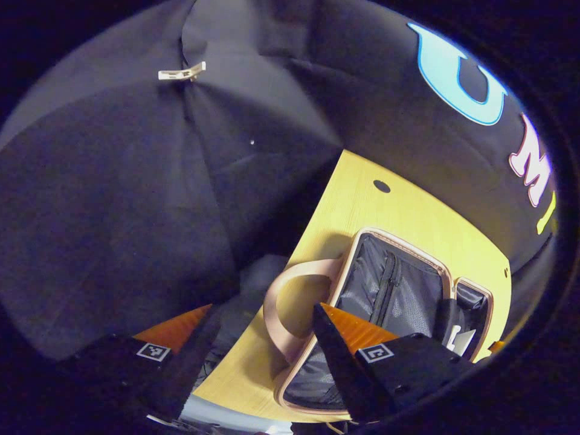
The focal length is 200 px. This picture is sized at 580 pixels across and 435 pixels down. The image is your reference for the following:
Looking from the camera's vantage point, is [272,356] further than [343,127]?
No

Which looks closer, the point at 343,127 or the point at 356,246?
the point at 356,246

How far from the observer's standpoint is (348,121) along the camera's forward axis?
43.8 cm

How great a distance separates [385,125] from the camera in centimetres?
40.1

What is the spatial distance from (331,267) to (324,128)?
16.74 inches

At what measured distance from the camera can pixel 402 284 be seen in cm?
24.2

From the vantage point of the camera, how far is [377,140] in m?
0.452

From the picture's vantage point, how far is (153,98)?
0.228 metres

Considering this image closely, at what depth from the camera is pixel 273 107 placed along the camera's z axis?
0.417 meters

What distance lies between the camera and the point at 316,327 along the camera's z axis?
0.395 feet

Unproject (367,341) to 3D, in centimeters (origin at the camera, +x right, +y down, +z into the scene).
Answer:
(4.4, 7.6, 8.0)

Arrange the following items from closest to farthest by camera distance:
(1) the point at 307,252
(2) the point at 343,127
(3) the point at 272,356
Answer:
(3) the point at 272,356
(1) the point at 307,252
(2) the point at 343,127

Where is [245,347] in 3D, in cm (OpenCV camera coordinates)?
(-4.5, 16.3, 16.6)

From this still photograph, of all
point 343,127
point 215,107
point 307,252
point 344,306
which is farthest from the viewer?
point 343,127

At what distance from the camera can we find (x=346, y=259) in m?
0.240

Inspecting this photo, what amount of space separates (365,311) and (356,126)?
0.475 m

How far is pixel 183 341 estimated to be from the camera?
7.2 centimetres

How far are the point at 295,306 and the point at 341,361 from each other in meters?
0.150

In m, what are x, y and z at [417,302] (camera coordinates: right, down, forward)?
(0.201, 0.144, 0.224)

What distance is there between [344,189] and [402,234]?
164 mm

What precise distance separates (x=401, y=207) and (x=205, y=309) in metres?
0.458

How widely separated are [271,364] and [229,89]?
1.813 ft

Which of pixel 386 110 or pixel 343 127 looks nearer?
pixel 386 110
